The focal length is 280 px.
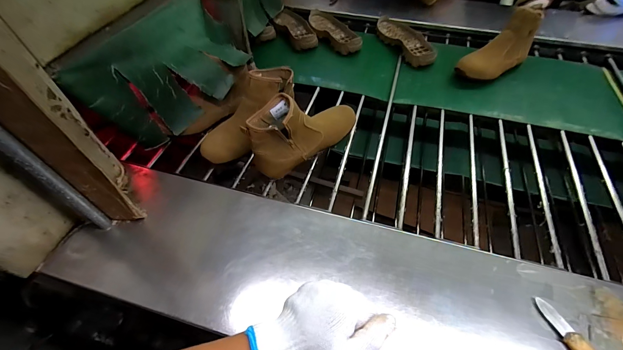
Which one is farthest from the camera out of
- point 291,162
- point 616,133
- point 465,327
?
point 616,133

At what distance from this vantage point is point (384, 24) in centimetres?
96.9

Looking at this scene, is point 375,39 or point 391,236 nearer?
point 391,236

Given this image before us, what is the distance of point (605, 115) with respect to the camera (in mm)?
732

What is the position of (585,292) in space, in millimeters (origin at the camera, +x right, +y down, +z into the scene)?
(422, 182, 435)

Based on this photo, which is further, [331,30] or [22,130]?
[331,30]

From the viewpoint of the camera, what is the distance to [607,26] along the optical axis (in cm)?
97.2

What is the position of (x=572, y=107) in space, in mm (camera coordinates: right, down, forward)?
(702, -183, 759)

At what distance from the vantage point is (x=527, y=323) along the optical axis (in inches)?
16.11

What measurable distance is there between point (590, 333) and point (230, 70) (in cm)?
100.9

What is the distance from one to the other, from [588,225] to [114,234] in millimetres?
878

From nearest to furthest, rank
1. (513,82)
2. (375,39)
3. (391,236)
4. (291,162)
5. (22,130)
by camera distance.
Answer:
(22,130) < (391,236) < (291,162) < (513,82) < (375,39)

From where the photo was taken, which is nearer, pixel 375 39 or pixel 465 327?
pixel 465 327

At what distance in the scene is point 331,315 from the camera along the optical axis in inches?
11.23

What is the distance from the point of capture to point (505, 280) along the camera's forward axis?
448 millimetres

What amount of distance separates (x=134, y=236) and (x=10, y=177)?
0.616 feet

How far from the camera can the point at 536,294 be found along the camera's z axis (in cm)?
43.3

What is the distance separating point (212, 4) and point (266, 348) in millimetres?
871

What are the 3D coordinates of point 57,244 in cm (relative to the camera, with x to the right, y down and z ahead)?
(-42.0, 11.5, 46.8)

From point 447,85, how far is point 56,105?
869 millimetres

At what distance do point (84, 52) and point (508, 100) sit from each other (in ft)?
3.25

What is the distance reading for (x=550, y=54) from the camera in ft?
2.96

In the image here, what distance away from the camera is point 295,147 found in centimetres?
57.2
